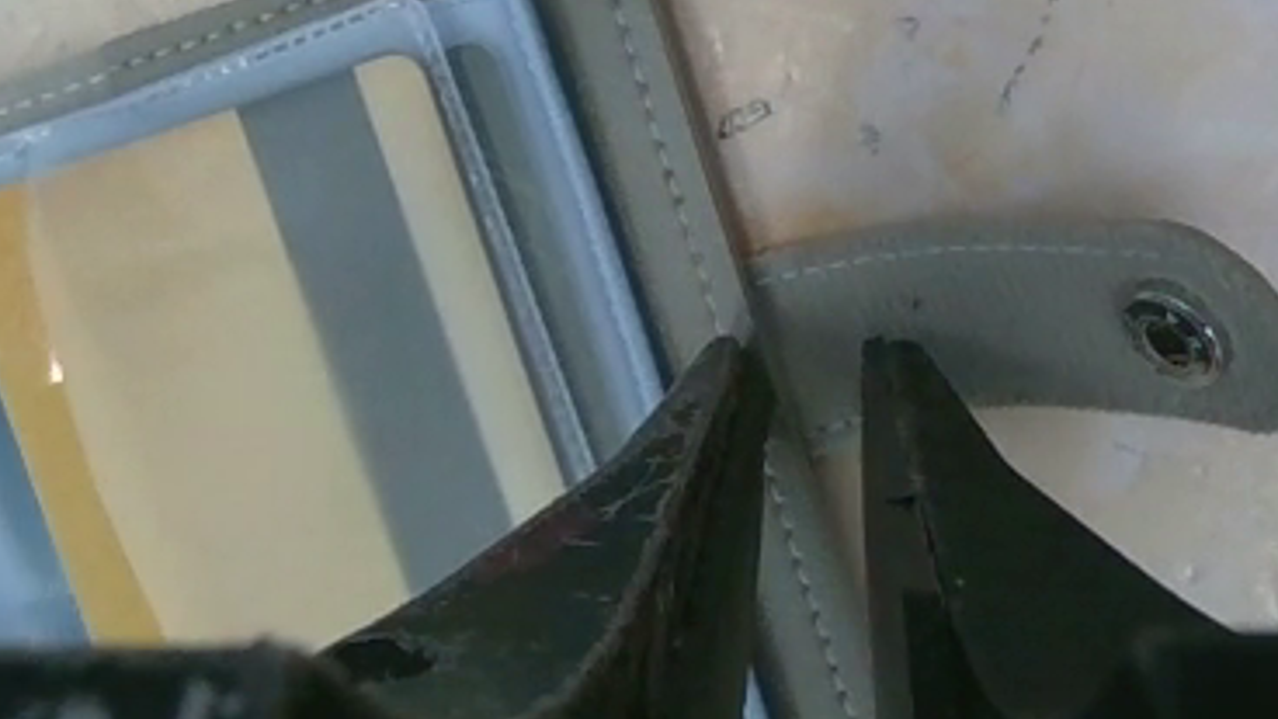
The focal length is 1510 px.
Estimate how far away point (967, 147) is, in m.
0.151
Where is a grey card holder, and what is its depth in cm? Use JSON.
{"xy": [1116, 314], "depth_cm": 14.5}
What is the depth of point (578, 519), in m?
0.097
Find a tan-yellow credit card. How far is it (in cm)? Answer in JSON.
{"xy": [234, 303], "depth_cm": 15.1}
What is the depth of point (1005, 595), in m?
0.083
